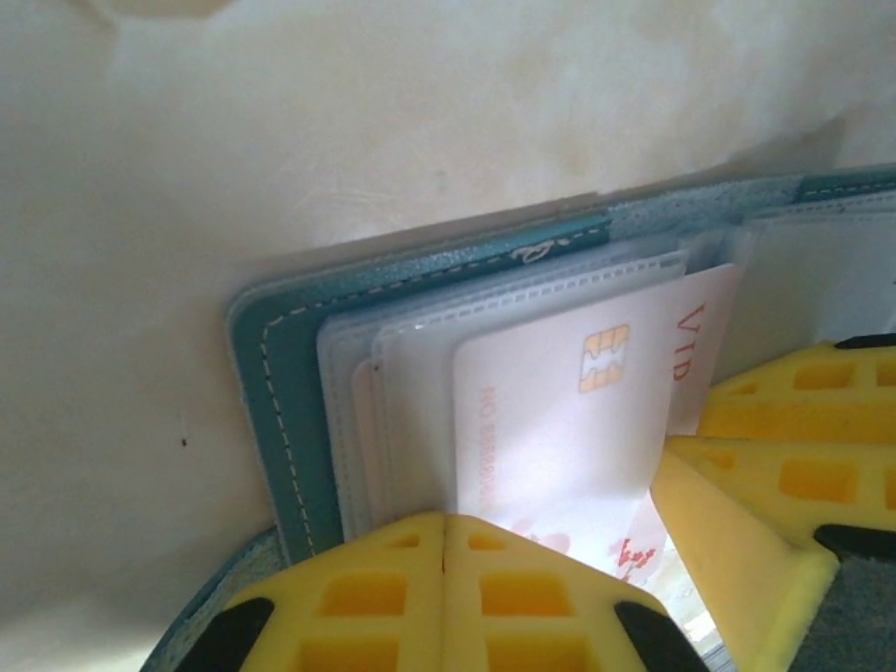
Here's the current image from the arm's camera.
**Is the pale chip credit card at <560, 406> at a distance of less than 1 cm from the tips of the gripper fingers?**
no

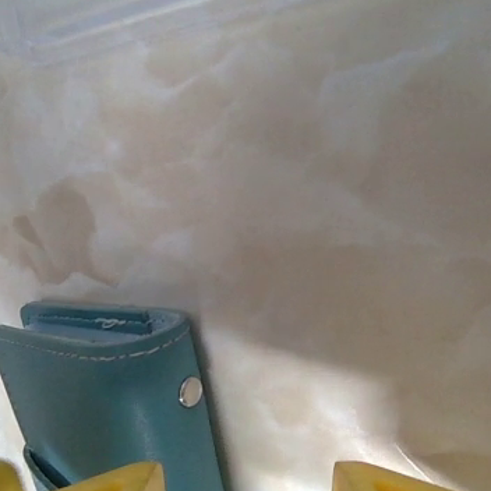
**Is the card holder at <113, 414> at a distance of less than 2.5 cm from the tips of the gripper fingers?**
no

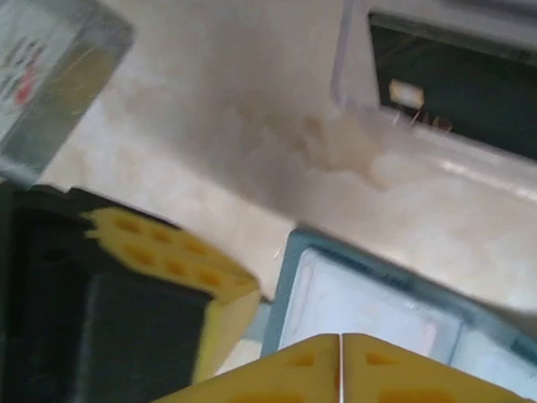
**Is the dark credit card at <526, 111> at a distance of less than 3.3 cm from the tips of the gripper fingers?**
no

